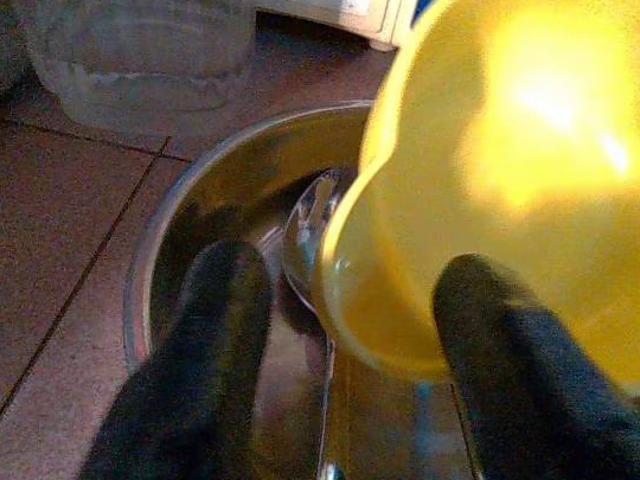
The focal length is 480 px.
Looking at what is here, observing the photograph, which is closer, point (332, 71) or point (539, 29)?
point (539, 29)

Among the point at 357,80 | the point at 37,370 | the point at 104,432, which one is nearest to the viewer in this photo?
the point at 104,432

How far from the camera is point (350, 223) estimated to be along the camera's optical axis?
105 mm

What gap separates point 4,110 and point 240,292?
0.165 m

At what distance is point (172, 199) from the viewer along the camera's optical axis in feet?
0.489

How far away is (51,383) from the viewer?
0.128 m

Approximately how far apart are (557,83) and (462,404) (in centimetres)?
11.6

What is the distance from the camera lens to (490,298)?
0.082 meters

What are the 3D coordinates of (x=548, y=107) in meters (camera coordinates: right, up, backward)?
(0.074, 0.043, -0.155)

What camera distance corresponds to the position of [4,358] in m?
0.131

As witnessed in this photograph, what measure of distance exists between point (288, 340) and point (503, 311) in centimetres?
7.6

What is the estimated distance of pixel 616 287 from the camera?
14.1cm

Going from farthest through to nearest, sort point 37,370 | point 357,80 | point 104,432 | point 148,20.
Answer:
1. point 357,80
2. point 148,20
3. point 37,370
4. point 104,432

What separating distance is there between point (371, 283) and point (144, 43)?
0.146 meters

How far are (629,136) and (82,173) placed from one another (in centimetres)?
18.9

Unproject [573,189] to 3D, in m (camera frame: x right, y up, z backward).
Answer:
(0.081, 0.016, -0.152)

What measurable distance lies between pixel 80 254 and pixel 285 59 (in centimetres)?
13.8

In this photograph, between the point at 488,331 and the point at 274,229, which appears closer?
the point at 488,331

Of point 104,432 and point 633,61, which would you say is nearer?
point 104,432

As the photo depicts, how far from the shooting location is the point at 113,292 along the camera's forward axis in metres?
0.148

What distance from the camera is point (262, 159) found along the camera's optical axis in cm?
16.4

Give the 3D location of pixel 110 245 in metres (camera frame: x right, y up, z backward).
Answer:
(-0.070, -0.002, -0.160)

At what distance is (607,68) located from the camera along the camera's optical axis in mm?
146
